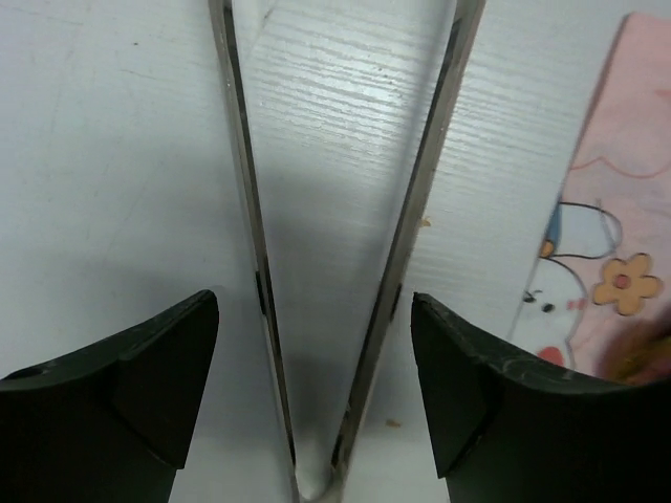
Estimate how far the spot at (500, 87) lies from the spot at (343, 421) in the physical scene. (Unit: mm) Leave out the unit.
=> 147
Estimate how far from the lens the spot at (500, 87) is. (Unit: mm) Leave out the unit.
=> 147
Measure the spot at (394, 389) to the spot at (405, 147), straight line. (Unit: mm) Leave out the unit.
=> 99
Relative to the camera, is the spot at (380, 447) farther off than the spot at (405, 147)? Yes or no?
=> Yes
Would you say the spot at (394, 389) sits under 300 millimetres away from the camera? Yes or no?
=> Yes
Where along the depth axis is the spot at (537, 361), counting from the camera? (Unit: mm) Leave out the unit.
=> 85
